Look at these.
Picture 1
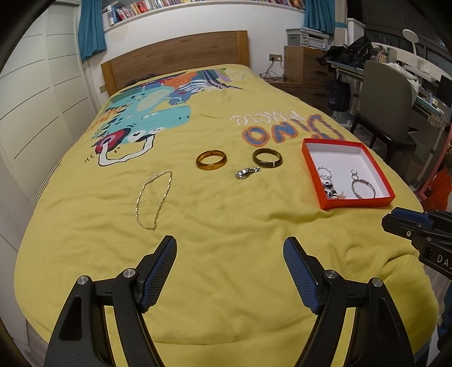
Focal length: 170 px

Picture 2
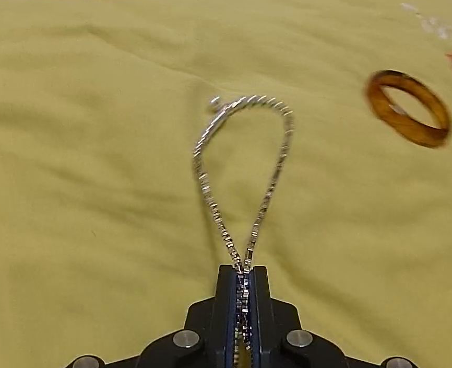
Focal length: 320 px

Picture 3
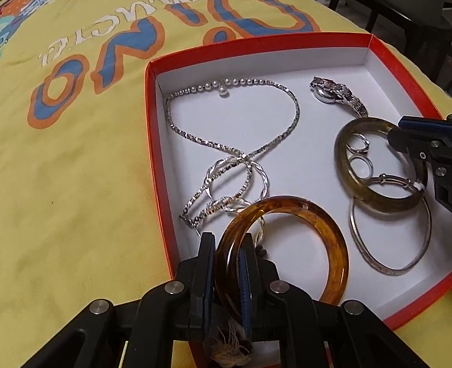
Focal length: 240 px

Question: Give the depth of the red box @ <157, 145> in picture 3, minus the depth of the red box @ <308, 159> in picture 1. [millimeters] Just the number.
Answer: -251

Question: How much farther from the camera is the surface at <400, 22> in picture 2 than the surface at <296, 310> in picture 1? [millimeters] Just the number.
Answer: 114

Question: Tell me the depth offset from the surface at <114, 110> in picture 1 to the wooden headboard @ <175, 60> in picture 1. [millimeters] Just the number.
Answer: 331

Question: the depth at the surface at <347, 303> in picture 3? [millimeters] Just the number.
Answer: 64

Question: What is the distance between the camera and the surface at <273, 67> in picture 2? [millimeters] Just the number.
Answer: 205

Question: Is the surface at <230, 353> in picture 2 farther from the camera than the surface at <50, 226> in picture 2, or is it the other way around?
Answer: surface at <50, 226> in picture 2

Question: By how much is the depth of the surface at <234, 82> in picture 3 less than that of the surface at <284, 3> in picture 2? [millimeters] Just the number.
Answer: 77

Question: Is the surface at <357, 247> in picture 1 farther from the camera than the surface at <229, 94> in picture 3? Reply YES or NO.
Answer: YES.

